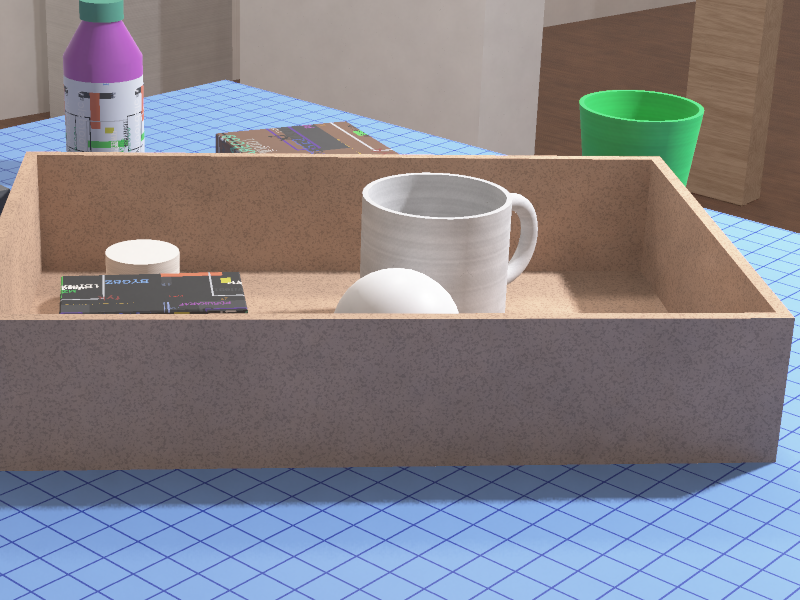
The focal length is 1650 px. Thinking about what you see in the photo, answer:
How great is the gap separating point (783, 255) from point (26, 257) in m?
0.483

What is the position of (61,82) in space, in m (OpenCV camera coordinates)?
(-0.782, -0.502, 3.803)

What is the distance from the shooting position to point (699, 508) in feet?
2.450

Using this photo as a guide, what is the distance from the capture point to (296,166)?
979 mm

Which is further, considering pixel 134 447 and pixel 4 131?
pixel 4 131

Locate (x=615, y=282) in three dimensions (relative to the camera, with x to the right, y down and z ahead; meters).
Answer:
(0.131, -0.011, 1.004)

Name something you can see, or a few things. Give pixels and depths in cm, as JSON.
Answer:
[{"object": "mug", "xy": [448, 241], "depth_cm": 86.1}]

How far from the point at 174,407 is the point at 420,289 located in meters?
0.137

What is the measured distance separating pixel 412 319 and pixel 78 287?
0.172 m

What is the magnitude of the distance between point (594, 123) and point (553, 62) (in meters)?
3.675

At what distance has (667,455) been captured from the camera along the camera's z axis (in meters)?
0.786

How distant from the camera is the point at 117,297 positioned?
0.792 m

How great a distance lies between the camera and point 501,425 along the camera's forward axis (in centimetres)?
77.1

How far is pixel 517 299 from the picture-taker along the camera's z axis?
97.2 cm

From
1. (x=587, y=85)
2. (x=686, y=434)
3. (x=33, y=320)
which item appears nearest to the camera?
(x=33, y=320)

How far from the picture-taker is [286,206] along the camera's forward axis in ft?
3.239

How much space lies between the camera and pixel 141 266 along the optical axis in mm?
912
